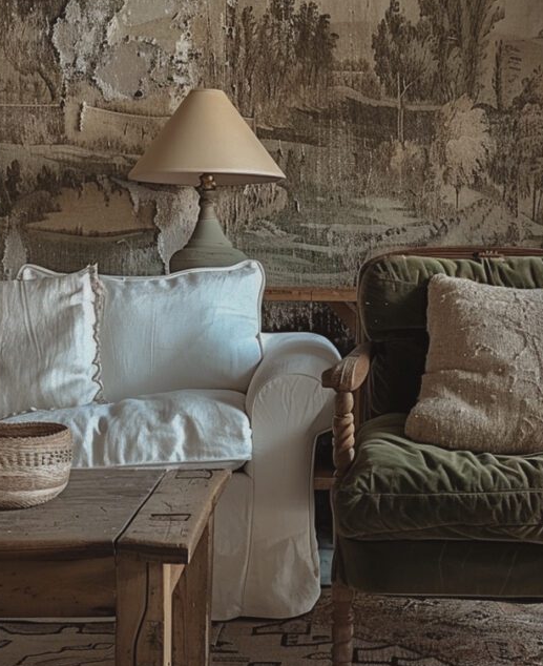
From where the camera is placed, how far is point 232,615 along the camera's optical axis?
236cm

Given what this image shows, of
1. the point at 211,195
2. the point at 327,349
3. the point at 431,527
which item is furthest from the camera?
the point at 211,195

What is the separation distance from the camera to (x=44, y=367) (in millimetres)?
2668

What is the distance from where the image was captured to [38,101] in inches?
131

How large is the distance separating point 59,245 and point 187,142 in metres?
0.66

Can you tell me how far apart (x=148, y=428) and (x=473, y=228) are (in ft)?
4.66

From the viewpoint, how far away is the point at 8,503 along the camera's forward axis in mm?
1623

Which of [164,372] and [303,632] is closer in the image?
[303,632]

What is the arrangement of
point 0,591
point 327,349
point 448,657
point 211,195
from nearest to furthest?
point 0,591, point 448,657, point 327,349, point 211,195

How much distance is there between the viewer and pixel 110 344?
2774 millimetres

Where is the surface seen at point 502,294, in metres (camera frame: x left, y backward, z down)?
(-0.52, -2.27, -0.09)

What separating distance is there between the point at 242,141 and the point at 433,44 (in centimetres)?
75

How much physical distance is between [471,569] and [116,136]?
2.04 metres

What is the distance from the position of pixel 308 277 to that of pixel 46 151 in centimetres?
95

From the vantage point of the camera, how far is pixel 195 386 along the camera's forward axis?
2.73 meters

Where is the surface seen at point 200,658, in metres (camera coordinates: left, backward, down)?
(0.13, -1.94, 0.62)

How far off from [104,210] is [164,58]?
21.0 inches

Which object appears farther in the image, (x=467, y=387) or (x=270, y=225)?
(x=270, y=225)

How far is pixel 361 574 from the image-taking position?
6.04 ft

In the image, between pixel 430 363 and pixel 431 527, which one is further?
pixel 430 363

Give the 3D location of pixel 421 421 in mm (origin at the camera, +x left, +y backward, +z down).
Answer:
(-315, -2109, 186)

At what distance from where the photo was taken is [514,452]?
2.05 m

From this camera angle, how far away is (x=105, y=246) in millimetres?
3334
